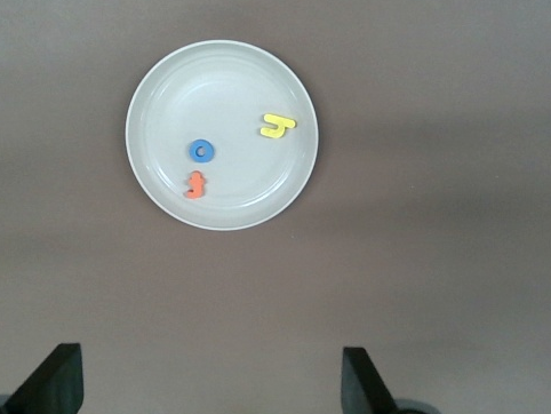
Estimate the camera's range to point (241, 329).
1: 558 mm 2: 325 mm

1: 558 mm

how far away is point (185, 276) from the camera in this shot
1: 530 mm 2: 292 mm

1: 530 mm

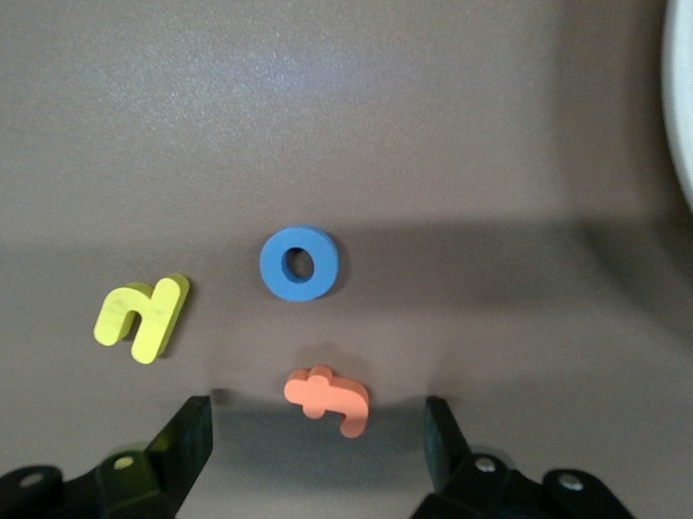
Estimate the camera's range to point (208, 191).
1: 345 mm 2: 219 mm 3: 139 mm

3: 139 mm

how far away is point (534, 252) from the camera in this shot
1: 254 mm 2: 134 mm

2: 134 mm

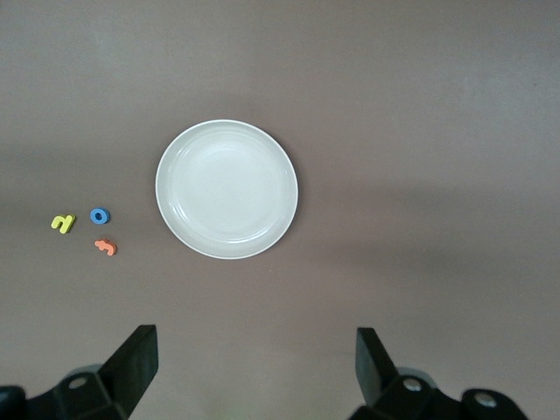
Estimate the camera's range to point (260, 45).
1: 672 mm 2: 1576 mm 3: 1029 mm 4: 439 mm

4: 439 mm

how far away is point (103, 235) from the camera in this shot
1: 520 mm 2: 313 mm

1: 520 mm

